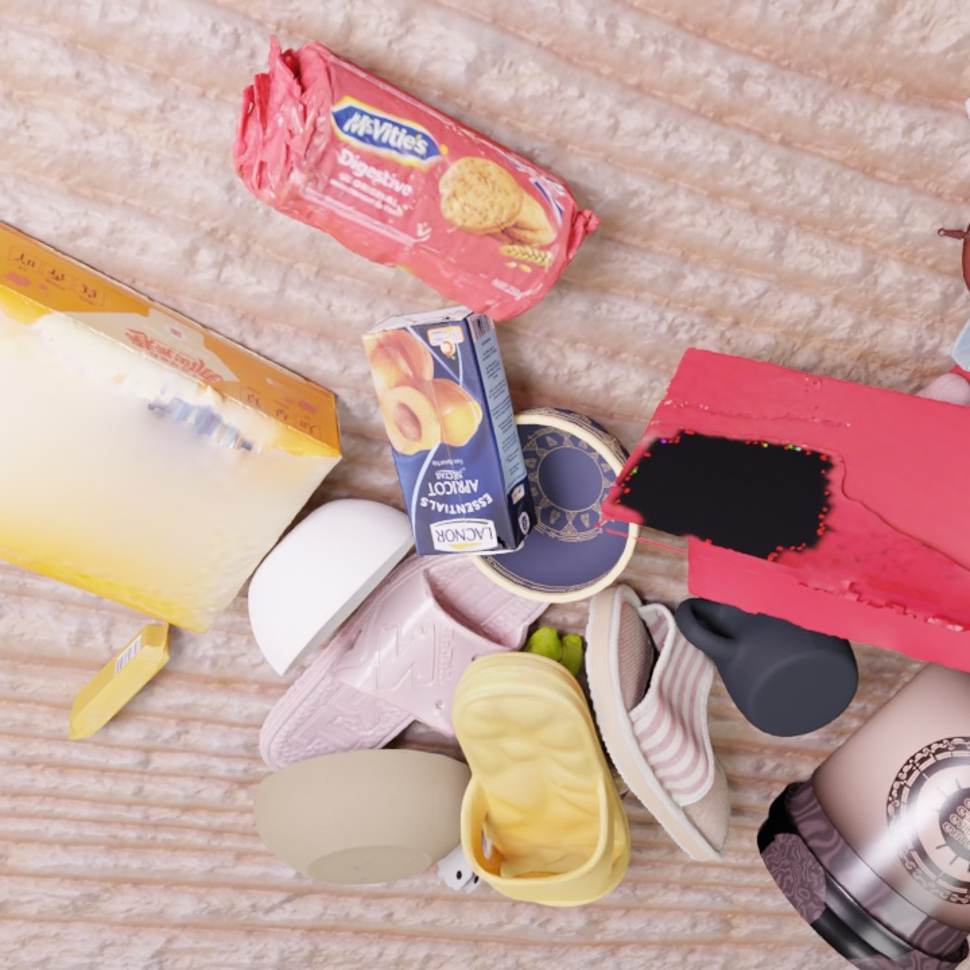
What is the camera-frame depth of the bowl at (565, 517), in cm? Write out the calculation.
Edges: (556, 409), (556, 603)
Physical span parallel to the image plane ≈ 11.2 cm
Span in pixels = 603 - 409 = 194 px
Focal length ≈ 1240 px
Depth = focal length × physical span / span in pixels = 1240 × 11.2 / 194 = 71.6 cm
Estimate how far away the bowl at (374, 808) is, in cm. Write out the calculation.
Edges: (255, 820), (461, 808)
Physical span parallel to the image plane ≈ 13.7 cm
Span in pixels = √((461 - 255)² + (820 - 808)²) = 206 px
Depth = focal length × physical span / span in pixels = 1240 × 13.7 / 206 = 82.5 cm
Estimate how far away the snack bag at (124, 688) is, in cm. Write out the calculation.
Edges: (169, 632), (68, 733)
Physical span parallel to the image plane ≈ 8.7 cm
Span in pixels = √((169 - 68)² + (733 - 632)²) = 143 px
Depth = focal length × physical span / span in pixels = 1240 × 8.7 / 143 = 75.4 cm
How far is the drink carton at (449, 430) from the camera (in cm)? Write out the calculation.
Edges: (423, 313), (480, 554)
Physical span parallel to the image plane ≈ 13.3 cm
Span in pixels = √((480 - 423)² + (554 - 313)²) = 248 px
Depth = focal length × physical span / span in pixels = 1240 × 13.3 / 248 = 66.5 cm
